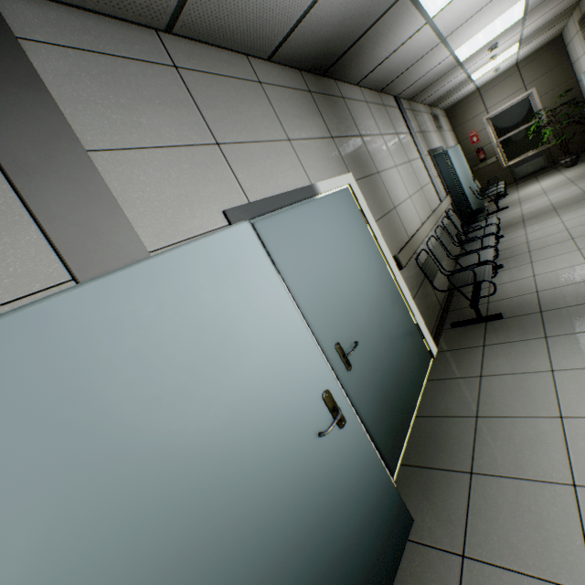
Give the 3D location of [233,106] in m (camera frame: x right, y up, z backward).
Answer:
(-0.41, 1.29, -2.02)

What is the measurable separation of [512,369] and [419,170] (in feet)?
12.7

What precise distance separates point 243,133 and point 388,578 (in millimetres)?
2768

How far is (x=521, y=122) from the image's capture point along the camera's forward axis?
910 cm

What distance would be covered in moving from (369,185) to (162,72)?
7.75 ft

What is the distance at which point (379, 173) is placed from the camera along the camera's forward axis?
3715 millimetres

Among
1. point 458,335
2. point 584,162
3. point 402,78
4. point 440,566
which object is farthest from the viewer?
point 584,162

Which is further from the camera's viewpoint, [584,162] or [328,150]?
[584,162]

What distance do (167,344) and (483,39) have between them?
6959 millimetres

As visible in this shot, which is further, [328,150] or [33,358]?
[328,150]

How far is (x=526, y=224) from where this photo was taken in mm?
5684

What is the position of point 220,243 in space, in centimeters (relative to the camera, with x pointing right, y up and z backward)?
(-33, 23, -135)

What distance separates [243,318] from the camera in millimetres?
1334

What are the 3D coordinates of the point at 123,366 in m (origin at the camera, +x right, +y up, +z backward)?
(-0.57, -0.25, -0.98)

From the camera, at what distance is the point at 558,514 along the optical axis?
1.49 m

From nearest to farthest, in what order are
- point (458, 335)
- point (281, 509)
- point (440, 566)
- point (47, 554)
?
point (47, 554)
point (281, 509)
point (440, 566)
point (458, 335)

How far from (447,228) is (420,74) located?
2618 mm

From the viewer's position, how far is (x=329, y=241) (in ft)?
7.82

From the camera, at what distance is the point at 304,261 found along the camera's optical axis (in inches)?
81.8

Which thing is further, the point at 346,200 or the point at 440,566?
the point at 346,200

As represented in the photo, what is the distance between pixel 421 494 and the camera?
6.32 ft

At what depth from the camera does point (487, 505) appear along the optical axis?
1.68m

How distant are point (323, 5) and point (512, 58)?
8634mm
